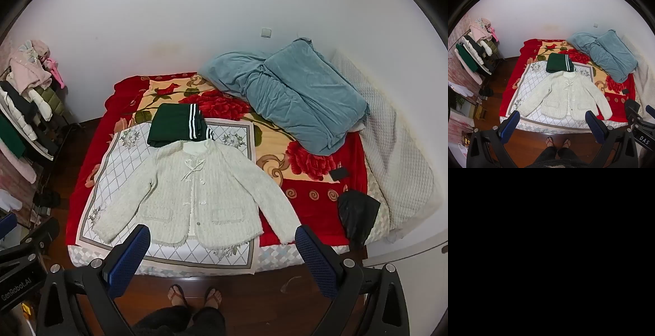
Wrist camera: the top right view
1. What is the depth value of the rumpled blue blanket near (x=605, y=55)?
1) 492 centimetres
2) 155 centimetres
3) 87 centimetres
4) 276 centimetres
3
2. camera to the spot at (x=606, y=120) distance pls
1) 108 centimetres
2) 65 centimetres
2
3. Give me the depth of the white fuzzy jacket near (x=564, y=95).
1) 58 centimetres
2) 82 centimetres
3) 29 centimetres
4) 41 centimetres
2
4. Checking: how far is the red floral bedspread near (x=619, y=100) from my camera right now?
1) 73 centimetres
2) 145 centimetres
1
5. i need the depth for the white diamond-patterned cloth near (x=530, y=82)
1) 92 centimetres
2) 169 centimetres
1
